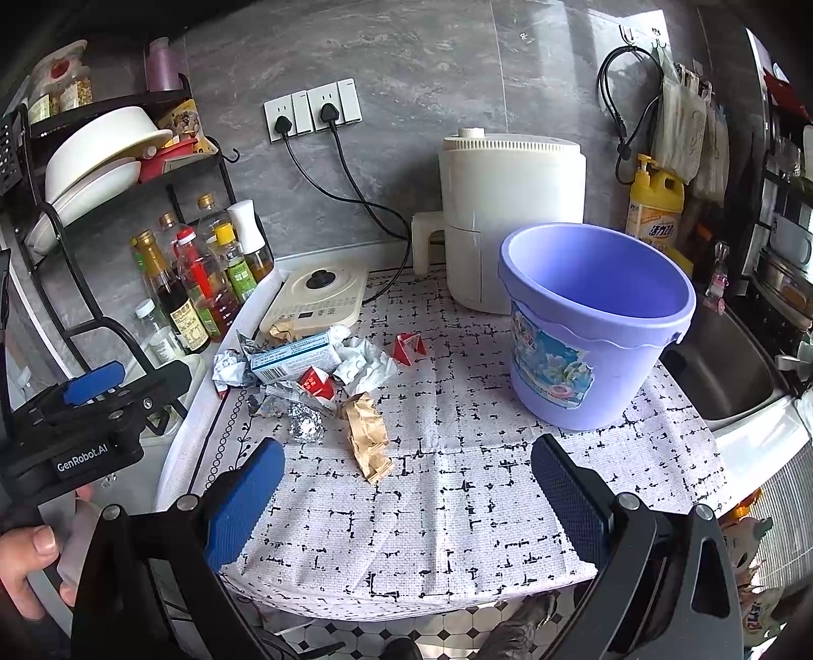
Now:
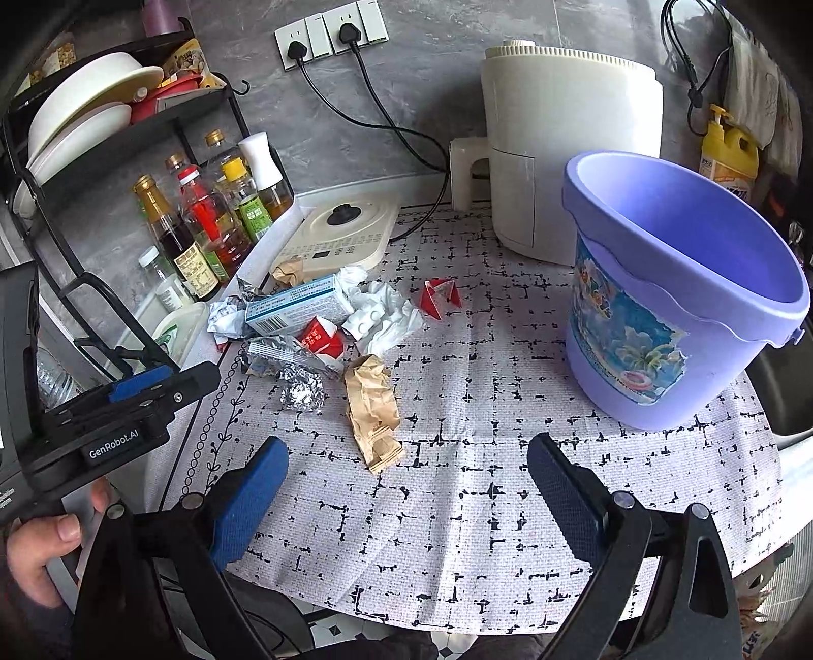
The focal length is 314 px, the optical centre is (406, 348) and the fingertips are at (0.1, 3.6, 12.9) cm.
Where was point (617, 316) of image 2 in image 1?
[539, 348]
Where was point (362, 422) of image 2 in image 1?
[360, 443]
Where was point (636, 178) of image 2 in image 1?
[559, 243]
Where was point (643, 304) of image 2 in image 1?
[554, 337]
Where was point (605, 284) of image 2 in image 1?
[529, 327]
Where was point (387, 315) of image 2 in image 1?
[368, 363]
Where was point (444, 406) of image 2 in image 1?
[421, 429]
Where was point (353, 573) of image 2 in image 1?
[365, 562]
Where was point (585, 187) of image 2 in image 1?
[512, 263]
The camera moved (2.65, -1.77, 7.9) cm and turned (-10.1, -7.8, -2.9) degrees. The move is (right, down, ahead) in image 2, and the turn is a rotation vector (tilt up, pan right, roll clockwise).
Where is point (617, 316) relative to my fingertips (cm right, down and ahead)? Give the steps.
Same point in image 1: (539, 348)
Lens distortion: too large to triangulate
Estimated depth ~ 14.9 cm
Right of the camera ~ 12.1 cm
Down from the camera ~ -1.8 cm
From the fingertips = (right, down, depth) - fingertips = (12.1, -1.8, 14.9) - (0.1, 3.6, 12.9) = (12.0, -5.4, 2.0) cm
Between the fingers? no
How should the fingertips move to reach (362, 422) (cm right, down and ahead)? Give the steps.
Same point in image 1: (360, 443)
Lens distortion: small
With the camera's turn undone = (360, 443) rotated by (10.1, 7.8, 2.9) degrees = (401, 383)
Disparity in x = 401 - 362 = 39 px
Pixels from centre = 401 - 406 = -5 px
Depth = (focal length * move right - pixels from centre * move ahead) / disparity = (314 * 2.65 - (-5) * 7.9) / 39 = (832.1 - (-39.5)) / 39 = 871.6 / 39 = 22.3 cm
Right of the camera = (x - centre x) * depth / focal length = (362 - 406) * 22.3 / 314 = -3.1 cm
Down from the camera = (y - centre y) * depth / focal length = (422 - 348) * 22.3 / 314 = 5.3 cm
From the fingertips = (right, down, depth) - fingertips = (-3.1, 5.3, 22.3) - (0.1, 3.6, 12.9) = (-3.2, 1.7, 9.4) cm
Between the fingers? no
